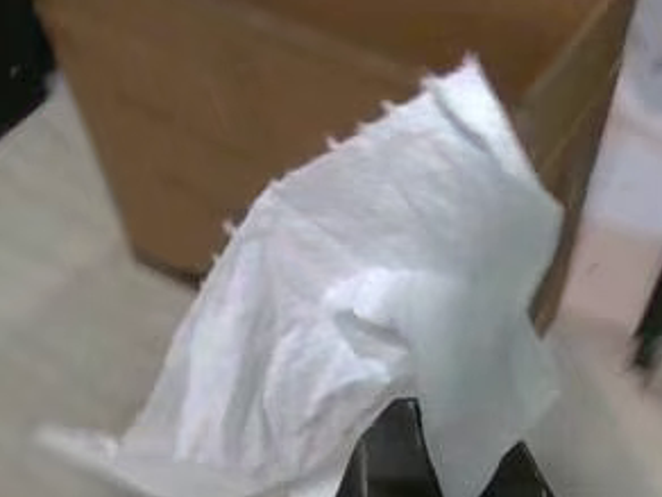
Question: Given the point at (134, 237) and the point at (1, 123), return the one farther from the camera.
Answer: The point at (1, 123).

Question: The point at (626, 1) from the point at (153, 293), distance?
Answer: Approx. 54.0 cm.

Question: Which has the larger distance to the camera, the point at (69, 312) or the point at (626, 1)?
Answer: The point at (69, 312).

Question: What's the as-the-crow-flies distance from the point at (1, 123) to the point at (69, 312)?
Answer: Approx. 28.1 cm.

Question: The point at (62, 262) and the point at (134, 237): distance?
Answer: Approx. 10.6 cm.

